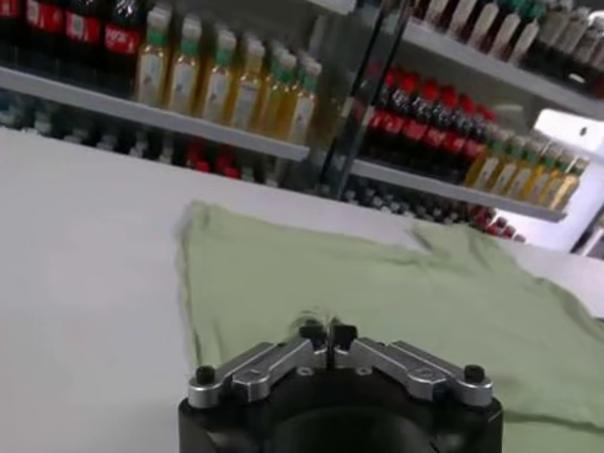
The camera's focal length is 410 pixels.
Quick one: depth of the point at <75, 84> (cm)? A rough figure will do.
roughly 86 cm

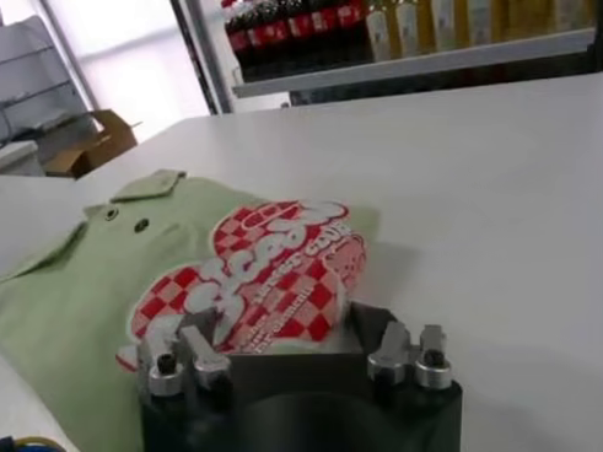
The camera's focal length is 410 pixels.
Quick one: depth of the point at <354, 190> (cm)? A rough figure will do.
roughly 36 cm

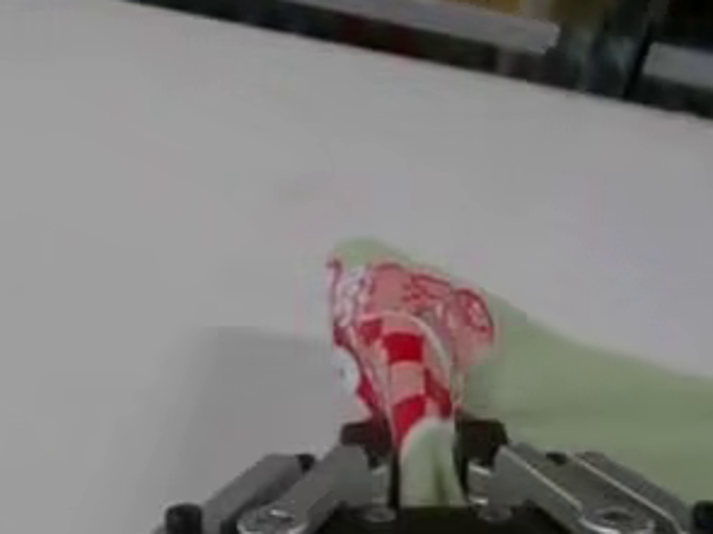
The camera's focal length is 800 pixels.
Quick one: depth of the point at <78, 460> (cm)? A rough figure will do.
roughly 23 cm

